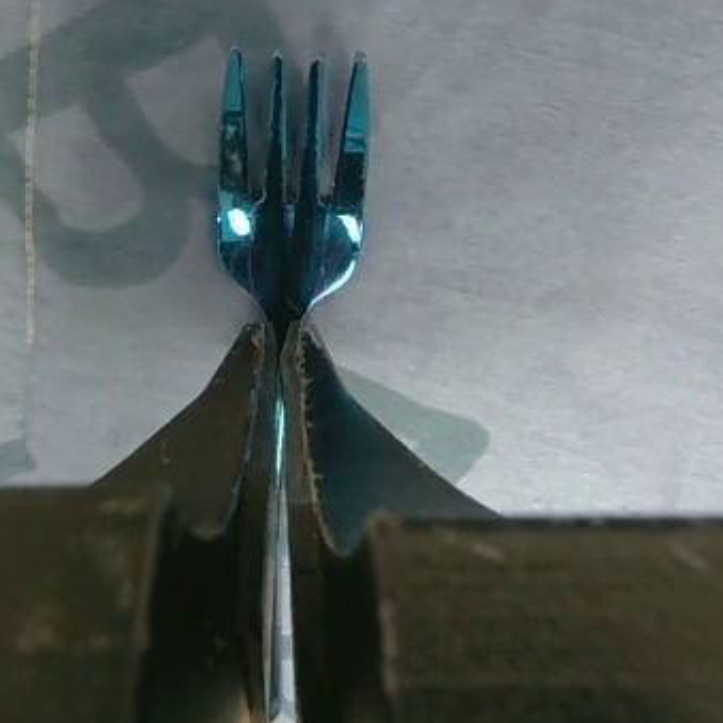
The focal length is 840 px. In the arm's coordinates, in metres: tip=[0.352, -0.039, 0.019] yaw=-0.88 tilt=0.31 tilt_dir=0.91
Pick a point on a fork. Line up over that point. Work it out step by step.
Fork: pixel (291, 235)
Spot straight below the gripper: (281, 339)
Gap right in the picture ~ 0.002 m
Gap up in the picture ~ 0.028 m
Picture right, in the arm's axes = (cos(yaw), sin(yaw)) = (cos(-0.88), sin(-0.88)) = (0.637, -0.771)
Picture up, in the arm's axes = (-sin(yaw), cos(yaw)) = (0.771, 0.637)
Move = gap right * picture right + gap up * picture up = 0.002 * (0.637, -0.771) + 0.028 * (0.771, 0.637) = (0.023, 0.016) m
Goal = tip + move = (0.352, -0.039) + (0.023, 0.016) = (0.375, -0.023) m
Distance to move = sqrt(0.023**2 + 0.016**2) = 0.028 m
Lined up already (within 0.02 m)? 0.028 >= 0.02, so no
